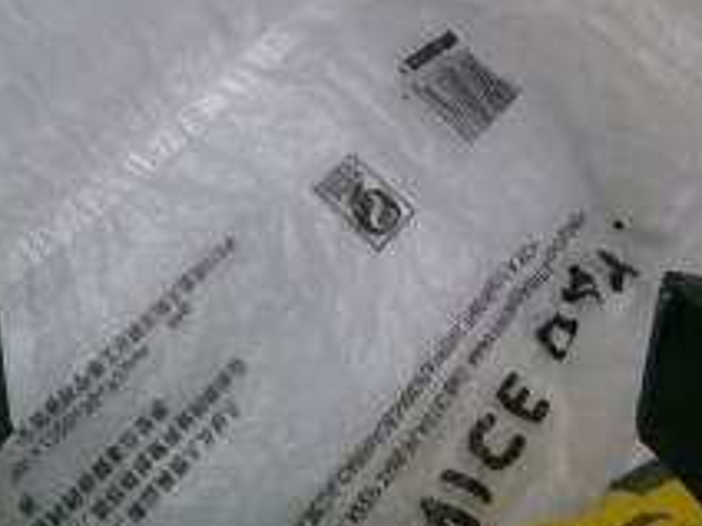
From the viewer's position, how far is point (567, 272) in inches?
7.70

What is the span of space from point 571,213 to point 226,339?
4.10 inches

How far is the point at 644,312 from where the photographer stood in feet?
0.659

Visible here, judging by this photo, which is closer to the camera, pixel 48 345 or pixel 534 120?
pixel 48 345

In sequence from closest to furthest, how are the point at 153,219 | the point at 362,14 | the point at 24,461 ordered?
the point at 24,461, the point at 153,219, the point at 362,14

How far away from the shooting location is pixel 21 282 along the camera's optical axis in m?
0.137

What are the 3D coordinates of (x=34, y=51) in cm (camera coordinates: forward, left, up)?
(16.0, 7.5, 5.0)

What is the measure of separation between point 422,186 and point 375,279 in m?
0.030

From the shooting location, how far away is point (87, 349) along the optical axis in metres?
0.138

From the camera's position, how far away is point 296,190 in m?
0.170

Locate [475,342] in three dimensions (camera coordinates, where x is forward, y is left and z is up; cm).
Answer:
(17.6, -2.8, -1.9)

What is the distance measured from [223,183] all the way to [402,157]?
1.93 inches

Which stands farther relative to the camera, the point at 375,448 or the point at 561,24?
the point at 561,24

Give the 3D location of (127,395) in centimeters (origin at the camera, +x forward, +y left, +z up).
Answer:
(13.9, 4.5, -2.7)

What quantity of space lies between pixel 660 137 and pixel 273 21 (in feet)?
0.387

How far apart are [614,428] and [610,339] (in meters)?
0.023

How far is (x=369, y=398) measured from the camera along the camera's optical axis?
160 mm

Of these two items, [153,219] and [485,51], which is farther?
[485,51]

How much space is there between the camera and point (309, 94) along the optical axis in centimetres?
18.3

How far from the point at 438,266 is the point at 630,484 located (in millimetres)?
64

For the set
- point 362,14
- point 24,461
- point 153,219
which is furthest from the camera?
point 362,14

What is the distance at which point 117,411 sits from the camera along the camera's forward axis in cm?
13.7

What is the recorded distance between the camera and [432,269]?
17.9cm
